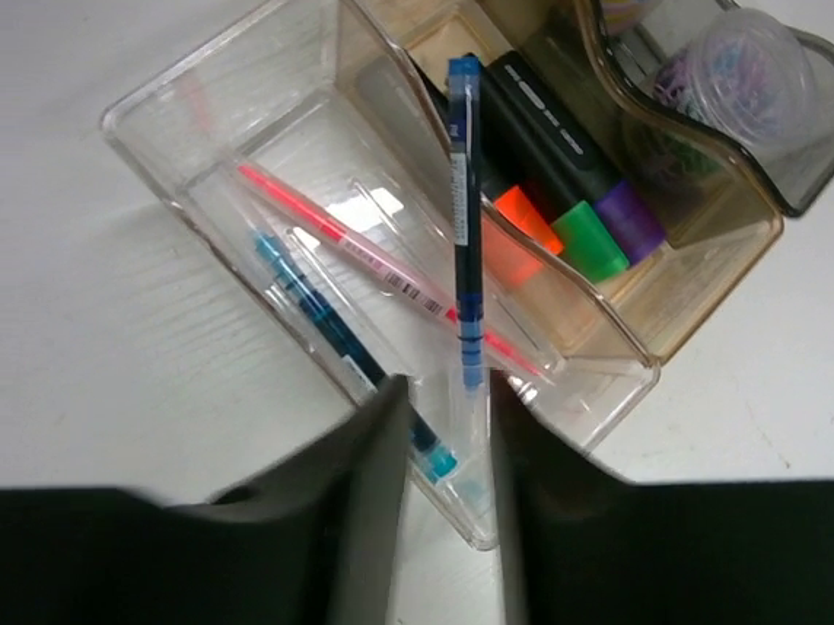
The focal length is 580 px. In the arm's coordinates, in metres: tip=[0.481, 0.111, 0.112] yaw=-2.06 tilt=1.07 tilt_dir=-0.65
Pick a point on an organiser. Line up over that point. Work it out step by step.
Organiser: pixel (267, 105)
Going straight down, the gripper lands at: (398, 395)
Offset right in the image: about -0.054 m
Offset up in the image: about 0.112 m
Image right, in the arm's axes = (cos(yaw), sin(yaw)) = (cos(-2.06), sin(-2.06)) = (-0.470, -0.883)
Image up, in the arm's axes = (-sin(yaw), cos(yaw)) = (0.883, -0.470)
Move = offset right * image right + offset up * image up = -0.054 * (-0.470, -0.883) + 0.112 * (0.883, -0.470) = (0.124, -0.005) m
Target = tip + move = (0.481, 0.111) + (0.124, -0.005) = (0.605, 0.106) m
Distance to move = sqrt(0.124^2 + (-0.005)^2) = 0.124 m
Lined up before moving (within 0.02 m)? 0.124 >= 0.02, so no
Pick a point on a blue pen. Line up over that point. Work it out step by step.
Blue pen: pixel (464, 69)
Going straight down, the gripper lands at: (398, 395)
Offset right in the image: about 0.010 m
Offset up in the image: about 0.104 m
Image right, in the arm's axes = (cos(yaw), sin(yaw)) = (cos(-2.06), sin(-2.06)) = (-0.470, -0.883)
Image up, in the arm's axes = (-sin(yaw), cos(yaw)) = (0.883, -0.470)
Move = offset right * image right + offset up * image up = 0.010 * (-0.470, -0.883) + 0.104 * (0.883, -0.470) = (0.087, -0.058) m
Target = tip + move = (0.481, 0.111) + (0.087, -0.058) = (0.568, 0.053) m
Distance to move = sqrt(0.087^2 + (-0.058)^2) = 0.105 m
Lined up before moving (within 0.02 m)? 0.105 >= 0.02, so no
